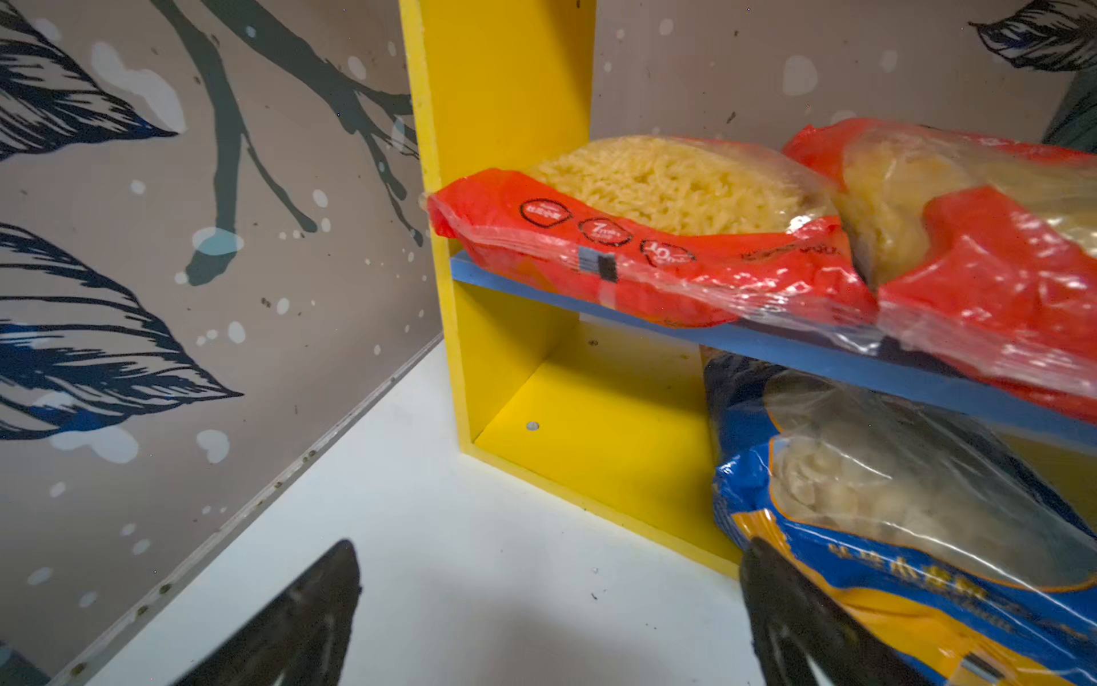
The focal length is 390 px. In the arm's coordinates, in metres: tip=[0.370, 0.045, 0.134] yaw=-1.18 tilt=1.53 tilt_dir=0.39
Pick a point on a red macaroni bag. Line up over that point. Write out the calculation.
Red macaroni bag: at (969, 215)
Going straight down, the gripper lands: below the image
Error right in the image ≈ 0.109 m
Error up in the image ≈ 0.042 m
Image right, in the arm's axes = (cos(yaw), sin(yaw)) = (cos(-1.18), sin(-1.18)) = (0.381, -0.925)
Image up, in the arm's axes = (-sin(yaw), cos(yaw)) = (0.925, 0.381)
Move = error right × image right + error up × image up = 0.109 × (0.381, -0.925) + 0.042 × (0.925, 0.381) = (0.080, -0.085) m
Target = tip + move = (0.370, 0.045) + (0.080, -0.085) = (0.450, -0.040) m
Length of the move = √(0.080² + (-0.085)²) = 0.117 m
Lined up before moving (within 0.02 m)? 0.117 ≥ 0.02, so no
